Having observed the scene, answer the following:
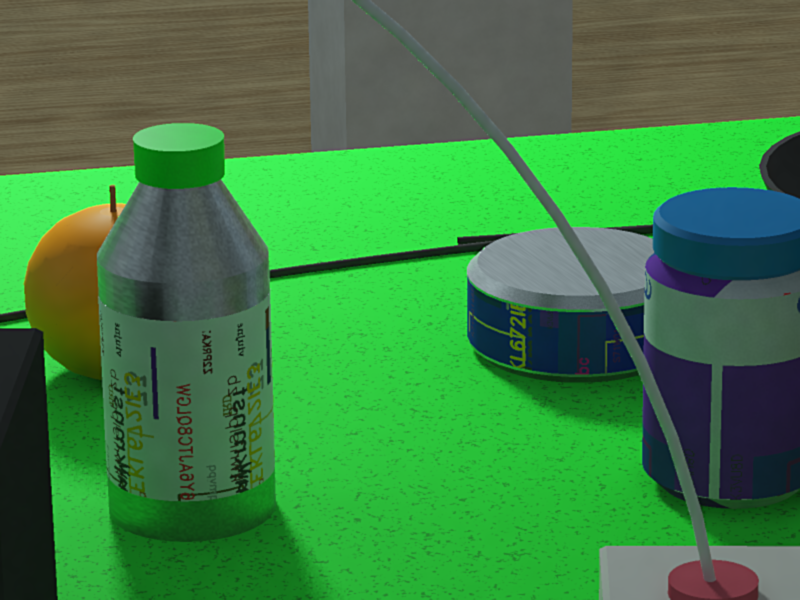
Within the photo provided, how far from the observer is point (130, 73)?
4.138 metres

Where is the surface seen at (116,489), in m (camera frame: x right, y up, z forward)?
(-0.096, -0.064, 1.094)

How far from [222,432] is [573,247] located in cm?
18.9

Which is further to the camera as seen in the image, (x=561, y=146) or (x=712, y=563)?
(x=561, y=146)

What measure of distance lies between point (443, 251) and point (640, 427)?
0.644 feet

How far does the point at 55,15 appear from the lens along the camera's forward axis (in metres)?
4.398

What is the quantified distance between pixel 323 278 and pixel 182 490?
0.844 feet

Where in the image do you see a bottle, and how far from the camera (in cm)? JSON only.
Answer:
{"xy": [186, 348], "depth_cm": 106.1}

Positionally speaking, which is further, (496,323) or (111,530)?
(496,323)

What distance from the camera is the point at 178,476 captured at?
1078 millimetres

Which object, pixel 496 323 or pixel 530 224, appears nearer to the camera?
pixel 496 323

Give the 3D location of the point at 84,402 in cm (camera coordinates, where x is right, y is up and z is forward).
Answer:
(-11.7, -3.8, 120.2)

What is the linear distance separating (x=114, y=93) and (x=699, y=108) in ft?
2.404

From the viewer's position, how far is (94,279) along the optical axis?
3.886 ft

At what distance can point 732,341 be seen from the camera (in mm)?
1078

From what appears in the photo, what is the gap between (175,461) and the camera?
1.076 meters

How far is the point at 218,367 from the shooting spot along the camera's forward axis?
106.7cm

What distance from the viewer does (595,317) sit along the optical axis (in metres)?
1.201
